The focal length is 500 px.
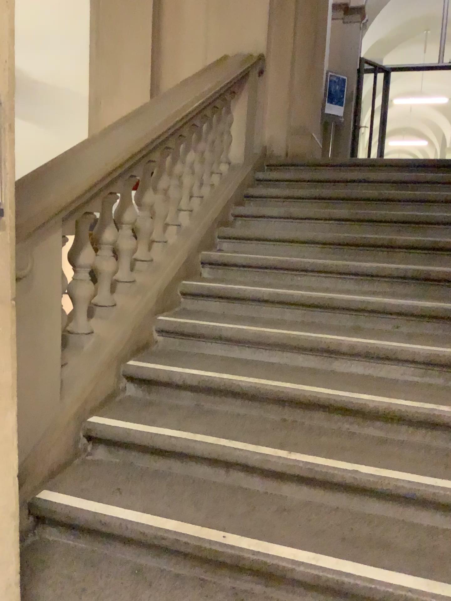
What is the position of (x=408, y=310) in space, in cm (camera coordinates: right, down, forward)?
(92, 6, 253)

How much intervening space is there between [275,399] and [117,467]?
701 mm

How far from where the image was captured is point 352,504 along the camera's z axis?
1.75 m

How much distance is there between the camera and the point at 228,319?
263cm

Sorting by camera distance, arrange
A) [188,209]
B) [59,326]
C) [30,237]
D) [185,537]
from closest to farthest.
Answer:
[185,537] → [30,237] → [59,326] → [188,209]

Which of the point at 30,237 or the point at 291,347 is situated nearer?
the point at 30,237

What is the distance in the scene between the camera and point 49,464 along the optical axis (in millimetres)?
1824

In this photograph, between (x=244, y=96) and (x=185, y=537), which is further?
(x=244, y=96)

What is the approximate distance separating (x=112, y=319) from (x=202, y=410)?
62cm

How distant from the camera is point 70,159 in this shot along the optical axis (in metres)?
2.22

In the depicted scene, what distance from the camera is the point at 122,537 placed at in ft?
5.57

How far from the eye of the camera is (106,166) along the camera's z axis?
210 centimetres

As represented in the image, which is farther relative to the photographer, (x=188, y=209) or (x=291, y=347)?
(x=188, y=209)

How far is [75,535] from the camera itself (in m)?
1.75

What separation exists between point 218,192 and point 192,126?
64 centimetres

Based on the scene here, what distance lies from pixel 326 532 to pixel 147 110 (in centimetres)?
235

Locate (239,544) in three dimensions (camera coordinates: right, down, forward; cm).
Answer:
(4, 76, 154)

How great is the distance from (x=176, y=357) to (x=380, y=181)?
7.76ft

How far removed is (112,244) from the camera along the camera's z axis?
245 cm

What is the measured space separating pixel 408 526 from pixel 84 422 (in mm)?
1259

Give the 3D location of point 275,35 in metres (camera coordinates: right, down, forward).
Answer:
(0.43, -2.35, 4.46)

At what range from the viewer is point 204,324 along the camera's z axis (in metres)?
2.57

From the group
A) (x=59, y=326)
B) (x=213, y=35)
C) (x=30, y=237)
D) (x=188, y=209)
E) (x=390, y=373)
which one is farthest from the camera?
(x=213, y=35)
